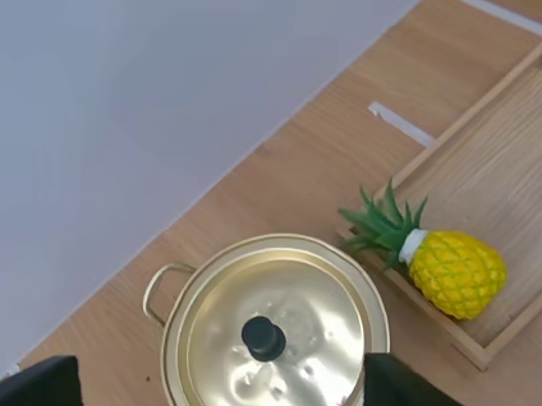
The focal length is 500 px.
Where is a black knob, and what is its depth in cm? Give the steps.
Pixel: (262, 338)
Opposite edges: (252, 318), (275, 357)
Apparent size = sqrt((275 - 252)^2 + (357 - 318)^2) = 45 px
Actual size: about 3.2 cm
Depth = focal length * actual size / apparent size = 500 * 3.2 / 45 = 35.6 cm
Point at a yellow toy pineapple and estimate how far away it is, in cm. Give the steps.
Pixel: (459, 272)
Opposite edges: (366, 209), (493, 296)
Apparent size = sqrt((493 - 366)^2 + (296 - 209)^2) = 154 px
Actual size: about 10.9 cm
Depth = focal length * actual size / apparent size = 500 * 10.9 / 154 = 35.4 cm
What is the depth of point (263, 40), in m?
0.444
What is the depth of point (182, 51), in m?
0.397
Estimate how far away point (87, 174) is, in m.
0.414
